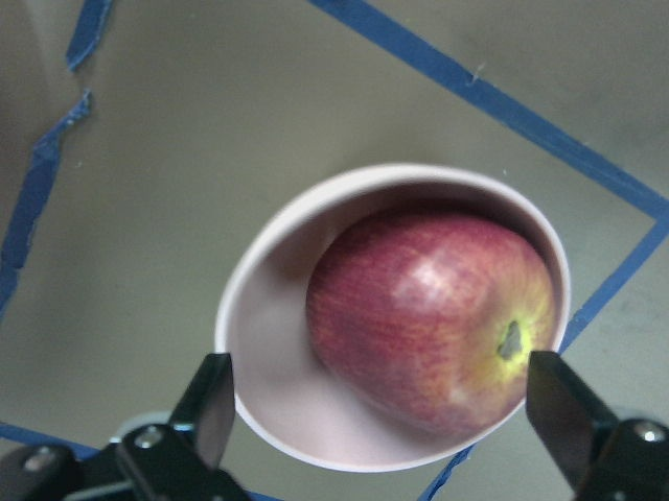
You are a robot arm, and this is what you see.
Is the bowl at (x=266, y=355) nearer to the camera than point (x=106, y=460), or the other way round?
point (x=106, y=460)
